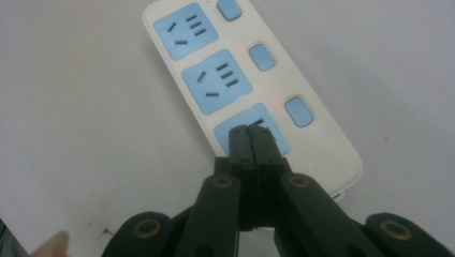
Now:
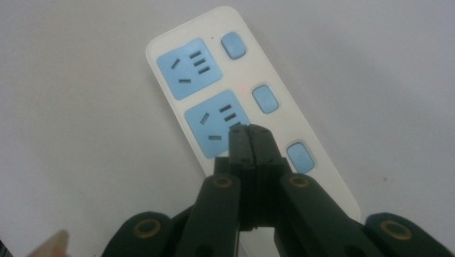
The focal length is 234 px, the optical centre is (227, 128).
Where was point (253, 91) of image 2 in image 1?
[250, 50]
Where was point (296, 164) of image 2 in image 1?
[295, 118]
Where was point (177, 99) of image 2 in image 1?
[174, 59]
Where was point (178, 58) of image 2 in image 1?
[175, 21]
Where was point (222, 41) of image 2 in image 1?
[218, 4]
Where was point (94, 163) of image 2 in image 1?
[92, 132]
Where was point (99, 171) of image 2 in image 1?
[96, 140]
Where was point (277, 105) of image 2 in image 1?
[274, 62]
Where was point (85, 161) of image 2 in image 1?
[82, 130]
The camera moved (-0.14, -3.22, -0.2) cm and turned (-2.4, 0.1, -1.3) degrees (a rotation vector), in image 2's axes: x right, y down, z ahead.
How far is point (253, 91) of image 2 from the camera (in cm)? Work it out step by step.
In image 1: (250, 50)
Lens distortion: small
Corrected for the turn = (250, 50) rotated by (2.4, -0.1, 1.3) degrees = (252, 40)
Disparity in y = 40 - 91 = -51 px
Pixels from centre = 40 - 128 = -88 px
Depth = (focal length · move down - pixels from centre · move ahead) / disparity = (234 · (-3.22) - (-88) · (-0.2)) / (-51) = (-753.48 - 17.6) / (-51) = -771.08 / (-51) = 15.1 cm
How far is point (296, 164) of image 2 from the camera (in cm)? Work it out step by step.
In image 1: (295, 118)
Lens distortion: small
Corrected for the turn = (295, 118) rotated by (2.4, -0.1, 1.3) degrees = (295, 110)
Disparity in y = 110 - 164 = -54 px
Pixels from centre = 110 - 128 = -18 px
Depth = (focal length · move down - pixels from centre · move ahead) / disparity = (234 · (-3.22) - (-18) · (-0.2)) / (-54) = (-753.48 - 3.6) / (-54) = -757.08 / (-54) = 14.0 cm
